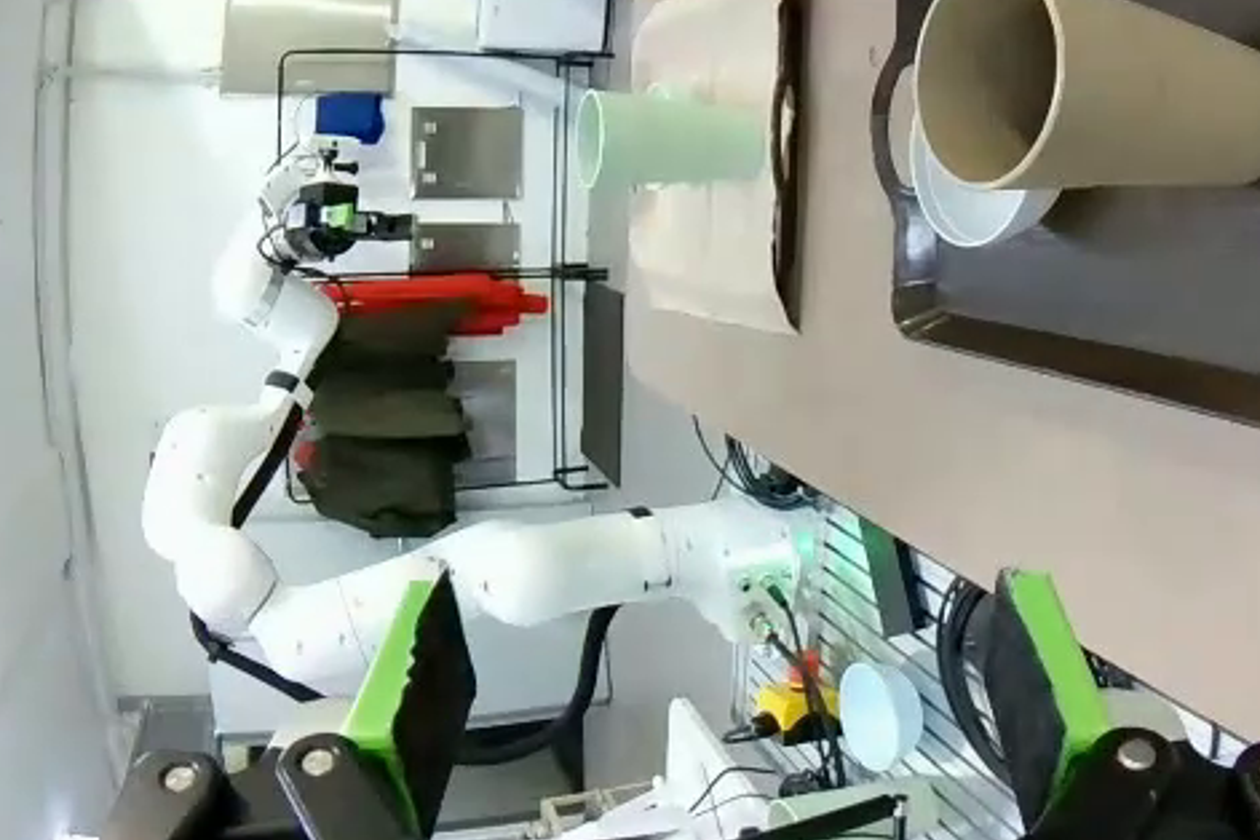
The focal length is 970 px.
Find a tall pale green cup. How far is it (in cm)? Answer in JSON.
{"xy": [656, 135], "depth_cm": 82.3}
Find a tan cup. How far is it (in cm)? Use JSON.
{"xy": [1162, 86], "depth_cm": 32.3}
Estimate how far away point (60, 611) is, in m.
3.355
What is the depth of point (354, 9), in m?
3.981
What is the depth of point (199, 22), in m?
3.729
